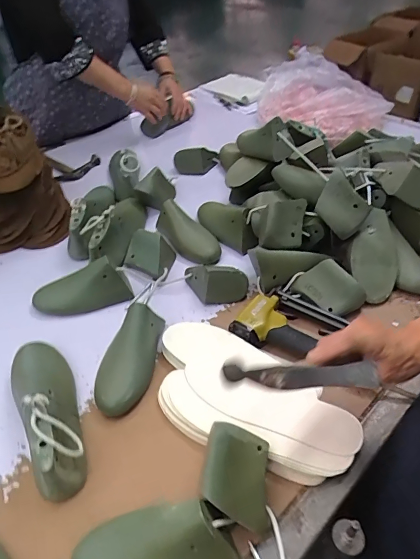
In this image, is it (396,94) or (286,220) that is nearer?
(286,220)

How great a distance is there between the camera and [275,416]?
536mm

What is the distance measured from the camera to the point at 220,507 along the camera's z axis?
44.1 centimetres

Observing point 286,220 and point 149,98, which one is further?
point 149,98

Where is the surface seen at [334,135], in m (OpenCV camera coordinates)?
(0.337, -0.392, 1.080)

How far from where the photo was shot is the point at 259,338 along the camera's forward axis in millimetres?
622

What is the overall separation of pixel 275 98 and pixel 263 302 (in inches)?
29.39

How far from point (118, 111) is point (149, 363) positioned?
0.92 m

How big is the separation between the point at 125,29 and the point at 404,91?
197.6 centimetres

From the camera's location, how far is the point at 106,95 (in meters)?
1.14

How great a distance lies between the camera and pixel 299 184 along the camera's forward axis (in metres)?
0.79

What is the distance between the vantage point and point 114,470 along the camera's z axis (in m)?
0.52

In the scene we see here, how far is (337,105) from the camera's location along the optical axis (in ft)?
3.60

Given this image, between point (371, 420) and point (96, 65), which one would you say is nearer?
point (371, 420)

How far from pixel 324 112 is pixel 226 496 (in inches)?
39.37

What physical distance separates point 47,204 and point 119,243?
212mm

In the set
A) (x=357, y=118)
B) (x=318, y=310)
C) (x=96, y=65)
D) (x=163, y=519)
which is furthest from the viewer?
(x=357, y=118)

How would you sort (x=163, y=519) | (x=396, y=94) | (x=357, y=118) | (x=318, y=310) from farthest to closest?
(x=396, y=94) → (x=357, y=118) → (x=318, y=310) → (x=163, y=519)

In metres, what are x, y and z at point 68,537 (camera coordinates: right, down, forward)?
(-0.165, 0.300, 0.463)

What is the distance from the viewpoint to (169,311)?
716 millimetres

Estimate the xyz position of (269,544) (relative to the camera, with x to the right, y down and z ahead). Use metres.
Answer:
(0.068, 0.304, 0.457)

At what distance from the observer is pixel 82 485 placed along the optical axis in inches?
19.94

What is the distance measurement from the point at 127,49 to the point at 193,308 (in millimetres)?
828
